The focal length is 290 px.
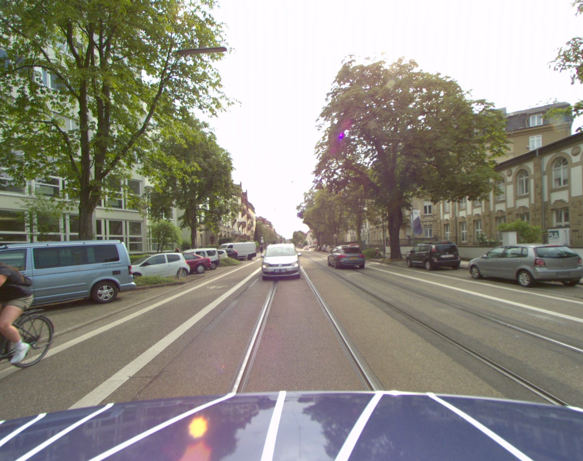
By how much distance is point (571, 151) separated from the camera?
1995cm

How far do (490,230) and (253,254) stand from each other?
25.0m

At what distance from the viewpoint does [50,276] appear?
299 inches

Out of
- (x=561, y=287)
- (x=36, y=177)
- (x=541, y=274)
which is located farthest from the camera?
(x=36, y=177)

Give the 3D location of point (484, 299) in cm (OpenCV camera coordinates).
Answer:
(547, 198, 822)

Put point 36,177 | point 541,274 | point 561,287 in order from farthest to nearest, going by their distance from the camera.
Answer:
point 36,177, point 561,287, point 541,274

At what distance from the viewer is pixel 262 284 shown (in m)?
12.5

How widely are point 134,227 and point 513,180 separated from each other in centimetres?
3356

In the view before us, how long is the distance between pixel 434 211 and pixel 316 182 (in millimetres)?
26535

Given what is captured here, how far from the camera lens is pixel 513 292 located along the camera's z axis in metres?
9.61

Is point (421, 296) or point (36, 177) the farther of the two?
point (36, 177)

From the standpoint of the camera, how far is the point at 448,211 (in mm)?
34874

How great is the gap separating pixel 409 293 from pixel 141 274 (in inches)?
472

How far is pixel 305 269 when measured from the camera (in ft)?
65.0

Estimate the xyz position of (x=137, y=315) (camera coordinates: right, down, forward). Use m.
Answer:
(-4.11, 2.28, 7.41)

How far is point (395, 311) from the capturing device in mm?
7056

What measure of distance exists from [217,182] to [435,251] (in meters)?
15.4

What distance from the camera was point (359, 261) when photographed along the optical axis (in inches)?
649

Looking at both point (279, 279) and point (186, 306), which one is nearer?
point (186, 306)

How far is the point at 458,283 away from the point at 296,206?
60786 millimetres

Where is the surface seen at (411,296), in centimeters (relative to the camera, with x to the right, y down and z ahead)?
(366, 203, 876)

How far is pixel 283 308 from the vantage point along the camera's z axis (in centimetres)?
762

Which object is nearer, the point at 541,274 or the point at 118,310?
the point at 118,310
